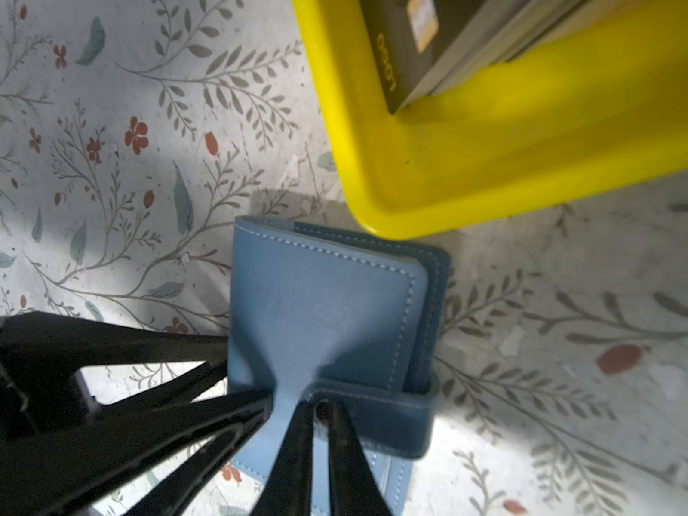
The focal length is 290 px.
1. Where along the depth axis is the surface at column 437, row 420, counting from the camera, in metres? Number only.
0.111
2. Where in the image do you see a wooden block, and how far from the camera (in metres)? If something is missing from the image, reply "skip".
skip
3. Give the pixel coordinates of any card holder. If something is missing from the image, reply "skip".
column 326, row 312
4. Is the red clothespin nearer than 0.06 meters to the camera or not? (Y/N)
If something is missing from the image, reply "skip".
skip
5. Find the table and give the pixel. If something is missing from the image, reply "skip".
column 110, row 231
